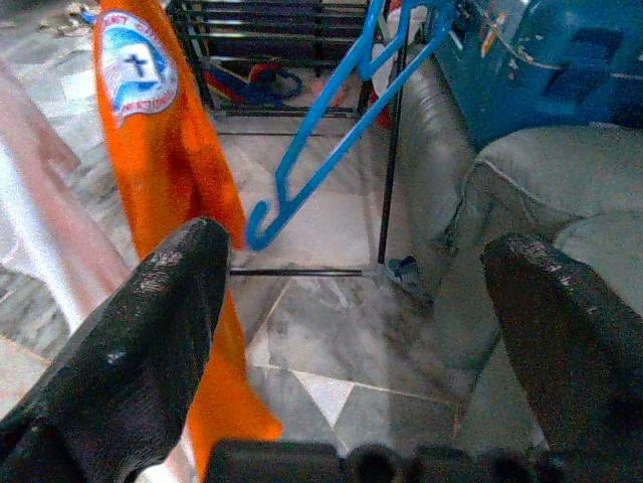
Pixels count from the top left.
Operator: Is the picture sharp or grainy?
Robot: The picture is grainy and a bit blurry.
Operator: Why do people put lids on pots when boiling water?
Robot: A lid traps heat, so the water boils faster.
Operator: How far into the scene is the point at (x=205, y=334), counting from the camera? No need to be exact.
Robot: The point at (x=205, y=334) sits about 82 millimeters away.
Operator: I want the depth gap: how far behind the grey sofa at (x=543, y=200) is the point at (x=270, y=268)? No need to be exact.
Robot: Around 566 millimeters, I think.
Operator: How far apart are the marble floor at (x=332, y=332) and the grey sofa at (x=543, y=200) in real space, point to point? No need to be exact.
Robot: I'd say 575 millimeters.
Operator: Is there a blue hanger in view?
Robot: Yes, there is.
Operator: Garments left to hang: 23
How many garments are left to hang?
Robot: There are 23 garments left to hang.
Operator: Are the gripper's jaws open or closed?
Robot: Open
